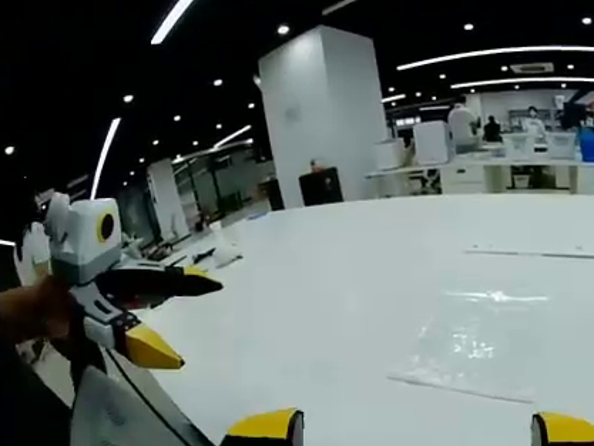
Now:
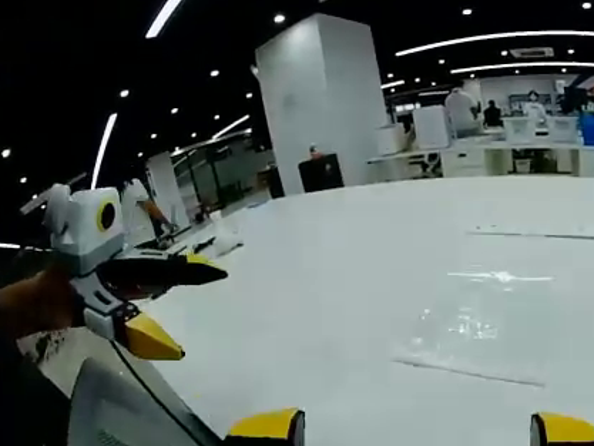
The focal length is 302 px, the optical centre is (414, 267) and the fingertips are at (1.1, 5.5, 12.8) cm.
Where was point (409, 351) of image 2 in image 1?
[405, 369]
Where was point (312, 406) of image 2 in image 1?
[311, 411]
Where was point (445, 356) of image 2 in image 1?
[440, 375]
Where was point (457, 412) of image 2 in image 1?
[452, 429]
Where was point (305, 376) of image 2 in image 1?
[301, 391]
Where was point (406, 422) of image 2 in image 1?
[401, 438]
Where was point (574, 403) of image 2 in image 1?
[572, 409]
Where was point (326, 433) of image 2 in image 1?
out of view
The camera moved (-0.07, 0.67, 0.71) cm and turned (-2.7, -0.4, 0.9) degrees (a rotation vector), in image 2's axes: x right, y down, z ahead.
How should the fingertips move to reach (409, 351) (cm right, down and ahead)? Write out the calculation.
In image 1: (405, 369)
Lens distortion: small
Corrected for the turn = (405, 369) rotated by (2.7, 0.4, -0.9) degrees = (409, 353)
Parallax in y = 353 − 351 = 2 px, too small to triangulate
Estimated depth ≈ 34.9 cm
Right of the camera ≈ -0.5 cm
Down from the camera ≈ 10.0 cm
Offset = (right, down, depth) − fingertips = (-0.5, 10.0, 34.9) − (1.1, 5.5, 12.8) = (-1.6, 4.5, 22.1) cm
If I closed now, would that point be between the fingertips? no
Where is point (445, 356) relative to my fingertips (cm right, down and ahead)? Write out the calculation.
In image 1: (440, 375)
Lens distortion: small
Corrected for the turn = (440, 375) rotated by (2.7, 0.4, -0.9) degrees = (443, 359)
Parallax in y = 359 − 356 = 3 px, too small to triangulate
Estimated depth ≈ 33.1 cm
Right of the camera ≈ 3.5 cm
Down from the camera ≈ 10.2 cm
Offset = (right, down, depth) − fingertips = (3.5, 10.2, 33.1) − (1.1, 5.5, 12.8) = (2.4, 4.7, 20.3) cm
If I closed now, would that point be between the fingertips? no
